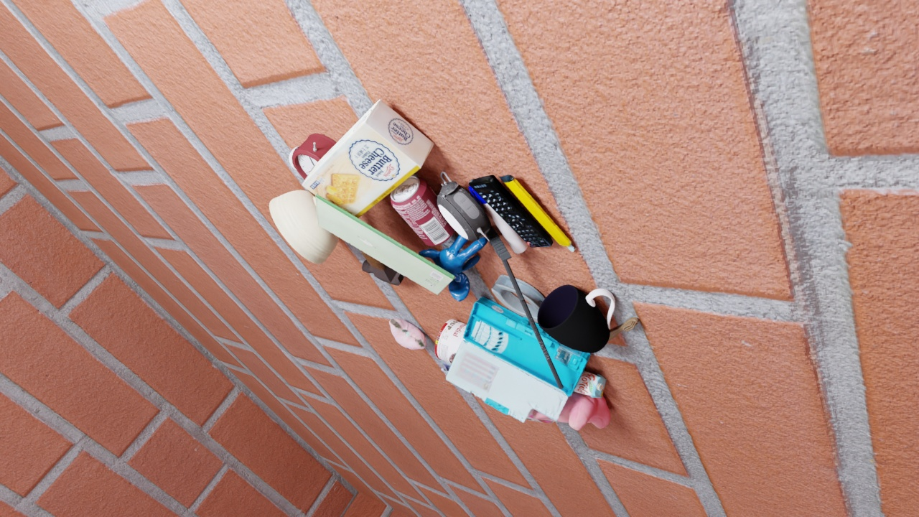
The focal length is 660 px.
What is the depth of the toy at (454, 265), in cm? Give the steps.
Opposite edges: (420, 254), (479, 254)
Physical size across the view ~ 10.0 cm
Size in the image = 479 - 420 = 59 px
Depth = focal length * physical size / size in the image = 660 * 10.0 / 59 = 111.9 cm
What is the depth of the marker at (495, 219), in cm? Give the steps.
Opposite edges: (468, 189), (525, 251)
Physical size across the view ~ 12.6 cm
Size in the image = sqrt((525 - 468)**2 + (251 - 189)**2) = 84 px
Depth = focal length * physical size / size in the image = 660 * 12.6 / 84 = 99.0 cm
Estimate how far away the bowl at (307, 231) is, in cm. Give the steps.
Opposite edges: (283, 193), (323, 262)
Physical size across the view ~ 15.0 cm
Size in the image = sqrt((323 - 283)**2 + (262 - 193)**2) = 80 px
Depth = focal length * physical size / size in the image = 660 * 15.0 / 80 = 123.8 cm
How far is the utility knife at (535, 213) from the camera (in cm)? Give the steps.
Opposite edges: (505, 175), (573, 251)
Physical size across the view ~ 14.6 cm
Size in the image = sqrt((573 - 505)**2 + (251 - 175)**2) = 102 px
Depth = focal length * physical size / size in the image = 660 * 14.6 / 102 = 94.5 cm
